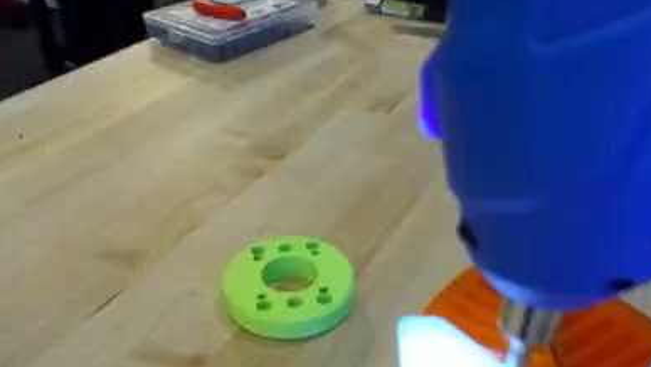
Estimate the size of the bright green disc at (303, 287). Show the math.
Physical size ≈ 8.7 cm
Edges: (222, 287), (354, 287)
Apparent size = 354 − 222 = 132 px
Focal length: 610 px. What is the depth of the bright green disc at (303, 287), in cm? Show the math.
Distance = focal length × physical size ÷ apparent size = 610 × 8.7 ÷ 132 = 40.2 cm
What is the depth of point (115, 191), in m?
0.522
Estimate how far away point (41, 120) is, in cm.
61.8
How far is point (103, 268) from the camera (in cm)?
44.2
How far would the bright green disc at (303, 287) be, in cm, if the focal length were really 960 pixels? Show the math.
Distance = focal length × physical size ÷ apparent size = 960 × 8.7 ÷ 132 = 63.3 cm
